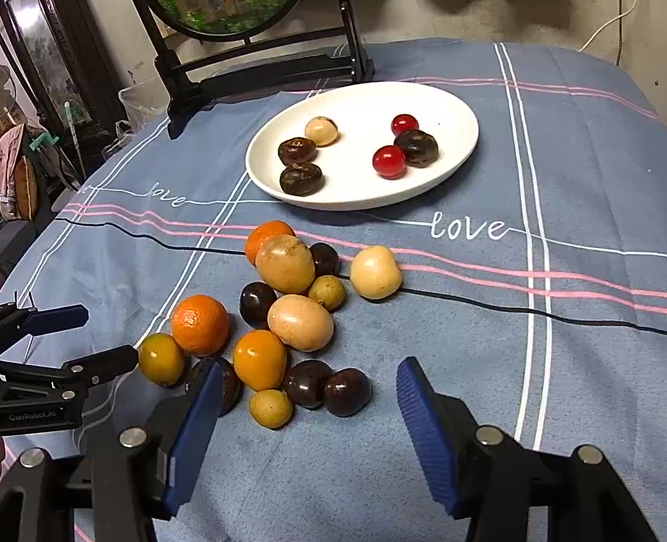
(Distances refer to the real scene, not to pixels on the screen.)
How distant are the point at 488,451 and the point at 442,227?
0.246m

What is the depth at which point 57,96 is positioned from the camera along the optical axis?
1.295 meters

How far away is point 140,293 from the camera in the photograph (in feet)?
1.105

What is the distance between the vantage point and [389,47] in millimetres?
598

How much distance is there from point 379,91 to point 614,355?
410mm

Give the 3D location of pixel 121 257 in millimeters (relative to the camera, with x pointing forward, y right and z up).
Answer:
(375, -247, 17)

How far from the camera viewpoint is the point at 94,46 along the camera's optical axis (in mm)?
1135

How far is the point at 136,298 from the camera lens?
33.0 centimetres

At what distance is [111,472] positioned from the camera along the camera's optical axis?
5.8cm

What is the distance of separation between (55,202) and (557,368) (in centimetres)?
268.0

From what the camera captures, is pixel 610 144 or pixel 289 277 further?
pixel 610 144

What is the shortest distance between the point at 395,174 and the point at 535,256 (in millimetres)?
155

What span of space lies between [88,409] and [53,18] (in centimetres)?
170.1

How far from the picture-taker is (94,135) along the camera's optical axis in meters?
1.413

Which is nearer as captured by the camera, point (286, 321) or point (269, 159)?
point (286, 321)

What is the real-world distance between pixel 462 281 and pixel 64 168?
2.253 metres

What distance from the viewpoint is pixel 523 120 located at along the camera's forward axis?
0.356 m

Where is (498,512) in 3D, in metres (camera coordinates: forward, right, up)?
(0.053, 0.032, -0.045)

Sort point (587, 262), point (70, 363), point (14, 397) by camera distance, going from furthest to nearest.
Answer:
point (587, 262), point (70, 363), point (14, 397)

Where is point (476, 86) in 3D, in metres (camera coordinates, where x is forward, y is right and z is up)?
(0.425, 0.198, 0.251)

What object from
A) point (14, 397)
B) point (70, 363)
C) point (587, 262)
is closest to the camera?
point (14, 397)

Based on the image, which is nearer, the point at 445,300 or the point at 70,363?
the point at 70,363

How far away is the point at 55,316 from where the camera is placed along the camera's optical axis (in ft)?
0.726
